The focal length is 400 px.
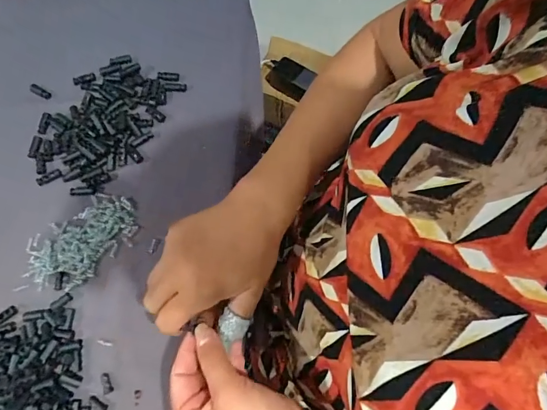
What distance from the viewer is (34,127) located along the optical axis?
47.7cm

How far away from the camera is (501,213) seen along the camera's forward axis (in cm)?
20.2

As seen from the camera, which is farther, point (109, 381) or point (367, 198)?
point (109, 381)

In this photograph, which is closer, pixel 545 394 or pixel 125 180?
pixel 545 394

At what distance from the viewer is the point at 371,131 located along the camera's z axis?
0.256 meters

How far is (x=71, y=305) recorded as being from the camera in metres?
0.386

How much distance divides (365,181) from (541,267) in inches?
4.23

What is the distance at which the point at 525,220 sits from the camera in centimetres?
19.0

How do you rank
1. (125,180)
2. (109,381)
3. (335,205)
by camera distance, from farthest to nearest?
(125,180)
(109,381)
(335,205)

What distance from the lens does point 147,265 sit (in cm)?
39.7

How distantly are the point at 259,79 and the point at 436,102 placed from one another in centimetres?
35.3

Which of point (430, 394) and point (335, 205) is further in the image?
point (335, 205)

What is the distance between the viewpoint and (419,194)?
233mm

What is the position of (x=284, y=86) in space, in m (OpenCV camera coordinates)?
(0.025, -0.265, 0.862)

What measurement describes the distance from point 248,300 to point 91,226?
196mm

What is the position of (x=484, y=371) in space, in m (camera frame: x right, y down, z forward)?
(0.103, 0.081, 0.195)

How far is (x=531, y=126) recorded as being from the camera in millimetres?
195

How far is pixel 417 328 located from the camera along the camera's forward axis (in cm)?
22.0

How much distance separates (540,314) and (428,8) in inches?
8.94

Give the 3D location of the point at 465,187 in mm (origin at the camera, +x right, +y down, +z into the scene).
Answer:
(108, -10, 218)

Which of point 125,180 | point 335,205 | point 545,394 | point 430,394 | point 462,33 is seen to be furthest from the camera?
point 125,180

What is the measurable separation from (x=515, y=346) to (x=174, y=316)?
22.5cm

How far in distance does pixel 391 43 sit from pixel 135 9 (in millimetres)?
362
